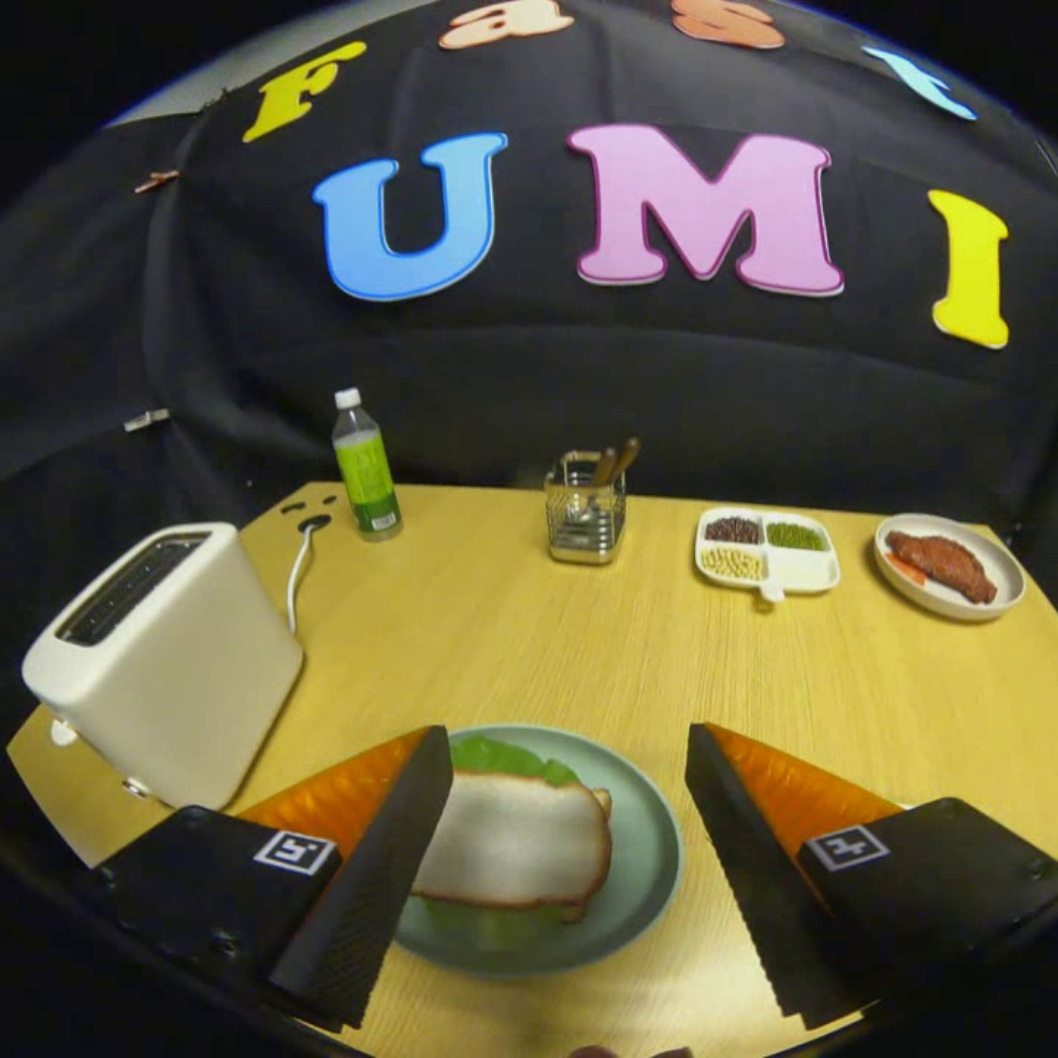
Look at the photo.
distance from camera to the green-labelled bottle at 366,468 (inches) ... 21.3
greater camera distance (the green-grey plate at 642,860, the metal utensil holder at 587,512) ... metal utensil holder
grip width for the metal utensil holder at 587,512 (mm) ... 85
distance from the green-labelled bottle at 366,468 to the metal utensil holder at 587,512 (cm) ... 27.8
